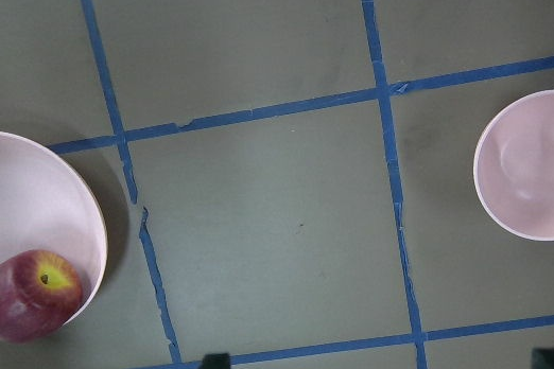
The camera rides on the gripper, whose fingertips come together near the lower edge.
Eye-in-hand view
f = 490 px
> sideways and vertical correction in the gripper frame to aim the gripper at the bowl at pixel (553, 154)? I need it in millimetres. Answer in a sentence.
To center the bowl at pixel (553, 154) on the tool axis, the gripper moves 169 mm right and 56 mm up.
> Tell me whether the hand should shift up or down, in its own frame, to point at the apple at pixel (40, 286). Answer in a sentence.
For pointing at the apple at pixel (40, 286), the required vertical shift in the gripper frame is down.
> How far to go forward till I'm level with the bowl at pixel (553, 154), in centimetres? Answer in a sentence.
In the pointing direction, the distance still to close between the jaws and the bowl at pixel (553, 154) is 27.5 cm.
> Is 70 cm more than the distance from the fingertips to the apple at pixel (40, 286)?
Yes.
